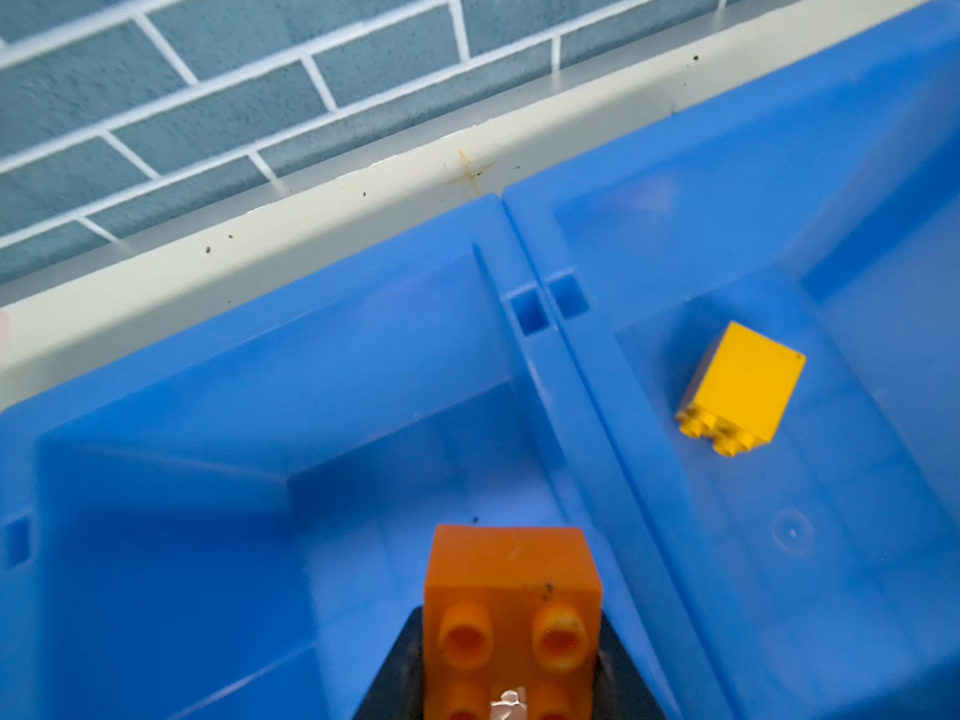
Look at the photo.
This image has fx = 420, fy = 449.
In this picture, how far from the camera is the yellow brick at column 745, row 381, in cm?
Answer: About 16.5 cm.
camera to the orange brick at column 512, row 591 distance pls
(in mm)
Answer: About 72 mm.
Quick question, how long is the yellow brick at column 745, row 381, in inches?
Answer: About 1.9 in.
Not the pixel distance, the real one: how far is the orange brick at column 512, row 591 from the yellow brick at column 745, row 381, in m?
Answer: About 0.136 m.
